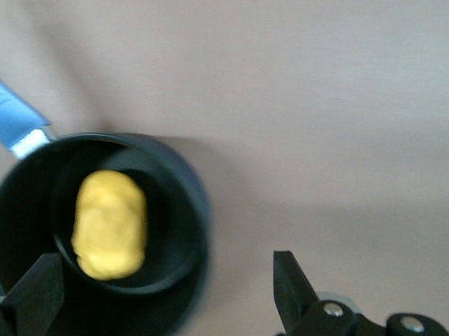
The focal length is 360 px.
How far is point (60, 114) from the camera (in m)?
0.334
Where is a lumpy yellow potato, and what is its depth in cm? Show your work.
Pixel: (109, 222)
Endpoints: (109, 170), (109, 279)
Apparent span = 279 - 170 = 109 px
True span ≈ 8.5 cm
Depth = focal length * true span / apparent span = 360 * 8.5 / 109 = 28.1 cm
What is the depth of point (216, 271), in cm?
32.4
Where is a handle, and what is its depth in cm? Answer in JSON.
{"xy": [6, 116], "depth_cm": 25.1}
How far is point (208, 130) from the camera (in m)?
0.317
